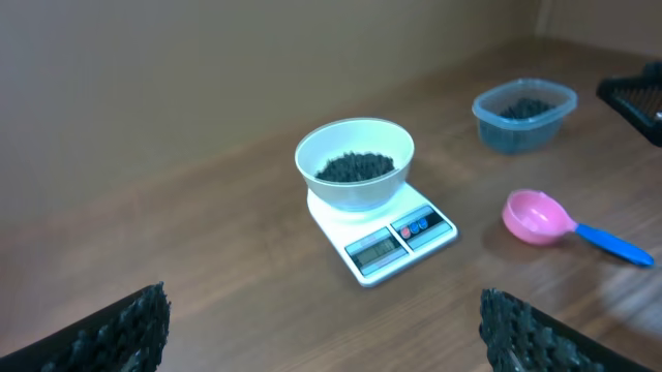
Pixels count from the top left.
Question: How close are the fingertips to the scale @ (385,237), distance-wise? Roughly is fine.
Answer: The scale is located 361 millimetres from the end effector's fingertips.

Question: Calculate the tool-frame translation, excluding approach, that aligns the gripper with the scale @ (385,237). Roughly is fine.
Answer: In the gripper frame, pointing the fingers straight at the scale @ (385,237) calls for a shift of 70 millimetres right and 185 millimetres down.

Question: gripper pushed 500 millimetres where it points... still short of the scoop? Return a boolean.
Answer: False

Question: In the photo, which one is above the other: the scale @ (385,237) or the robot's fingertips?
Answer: The scale @ (385,237) appears above the robot's fingertips in the photo.

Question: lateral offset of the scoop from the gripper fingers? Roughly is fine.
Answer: Centering the tool tip on the scoop calls for a sideways translation of 272 millimetres right.

